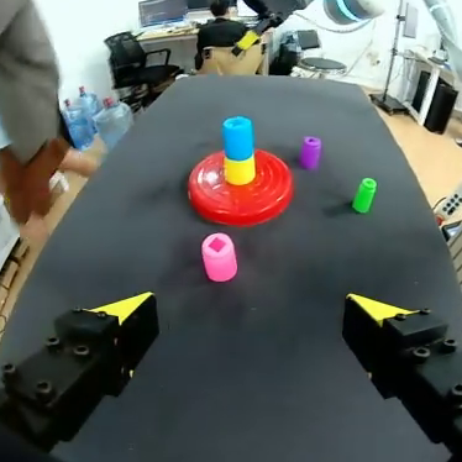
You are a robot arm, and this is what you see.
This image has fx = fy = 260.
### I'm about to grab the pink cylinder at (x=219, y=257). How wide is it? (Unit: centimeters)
3.9 centimeters

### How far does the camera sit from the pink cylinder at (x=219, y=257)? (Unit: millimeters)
289 millimeters

